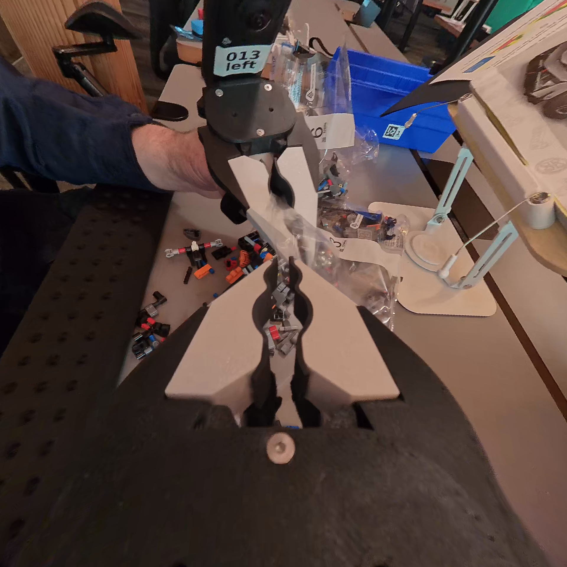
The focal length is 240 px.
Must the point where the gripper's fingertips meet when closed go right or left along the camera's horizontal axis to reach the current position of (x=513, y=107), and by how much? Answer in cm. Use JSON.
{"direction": "right", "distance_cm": 23.6}

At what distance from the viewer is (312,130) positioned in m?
0.34

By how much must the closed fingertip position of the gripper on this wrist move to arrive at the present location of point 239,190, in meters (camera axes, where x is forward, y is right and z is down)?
(0.024, -0.033, -0.054)

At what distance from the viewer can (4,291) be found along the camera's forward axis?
0.26m

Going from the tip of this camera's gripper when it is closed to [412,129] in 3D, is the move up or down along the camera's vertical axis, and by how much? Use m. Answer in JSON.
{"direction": "up", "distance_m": 0.335}

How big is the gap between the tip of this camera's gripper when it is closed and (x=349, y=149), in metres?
0.33

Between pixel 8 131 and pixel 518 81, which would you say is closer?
pixel 518 81

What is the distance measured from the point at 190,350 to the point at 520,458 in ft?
1.23

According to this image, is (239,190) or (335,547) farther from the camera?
(239,190)

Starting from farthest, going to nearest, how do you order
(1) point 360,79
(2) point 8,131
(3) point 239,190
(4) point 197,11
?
(4) point 197,11
(1) point 360,79
(2) point 8,131
(3) point 239,190

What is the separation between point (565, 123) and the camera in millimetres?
212

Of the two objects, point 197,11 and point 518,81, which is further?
point 197,11

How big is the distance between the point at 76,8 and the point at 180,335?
76.1 cm

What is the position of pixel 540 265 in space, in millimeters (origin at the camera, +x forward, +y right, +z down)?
(437, 471, -33)

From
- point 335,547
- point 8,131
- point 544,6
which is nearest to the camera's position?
point 335,547

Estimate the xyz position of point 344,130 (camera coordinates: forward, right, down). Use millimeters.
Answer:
(336, 86, -217)

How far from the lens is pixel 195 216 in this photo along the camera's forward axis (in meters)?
0.35

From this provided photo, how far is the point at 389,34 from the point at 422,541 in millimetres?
4962

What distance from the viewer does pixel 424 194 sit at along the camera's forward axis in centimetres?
49.1

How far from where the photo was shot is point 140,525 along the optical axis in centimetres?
4.0

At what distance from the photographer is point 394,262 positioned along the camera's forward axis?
0.32 metres

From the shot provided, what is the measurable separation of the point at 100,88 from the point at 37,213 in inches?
10.81

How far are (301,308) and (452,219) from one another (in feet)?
1.65

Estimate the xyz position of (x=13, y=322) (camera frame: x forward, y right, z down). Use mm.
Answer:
(268, -304, 43)

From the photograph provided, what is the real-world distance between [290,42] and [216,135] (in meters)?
0.77

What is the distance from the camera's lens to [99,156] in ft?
0.95

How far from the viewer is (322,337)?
0.08 m
